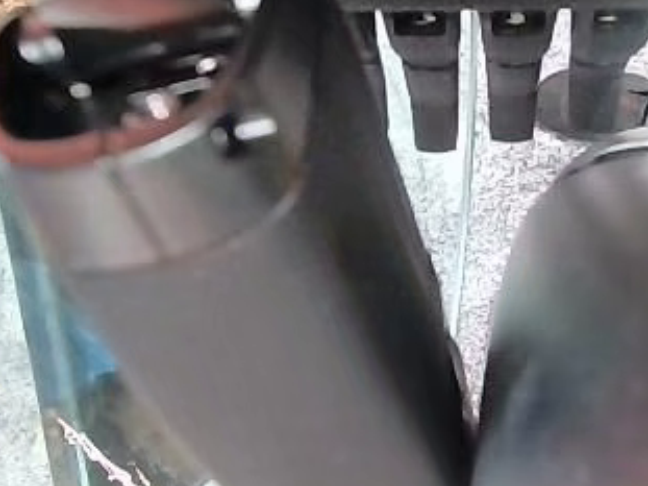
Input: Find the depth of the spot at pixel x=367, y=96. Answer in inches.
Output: About 2.8 in.
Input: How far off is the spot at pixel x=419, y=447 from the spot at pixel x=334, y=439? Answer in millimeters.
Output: I get 13 mm.
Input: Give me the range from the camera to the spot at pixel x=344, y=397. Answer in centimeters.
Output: The spot at pixel x=344, y=397 sits about 7.8 cm away.
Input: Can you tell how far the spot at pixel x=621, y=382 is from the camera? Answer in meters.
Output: Looks like 0.078 m.
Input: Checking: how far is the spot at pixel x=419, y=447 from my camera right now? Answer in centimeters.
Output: Close to 8.7 cm.
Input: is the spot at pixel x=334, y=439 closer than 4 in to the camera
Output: Yep.
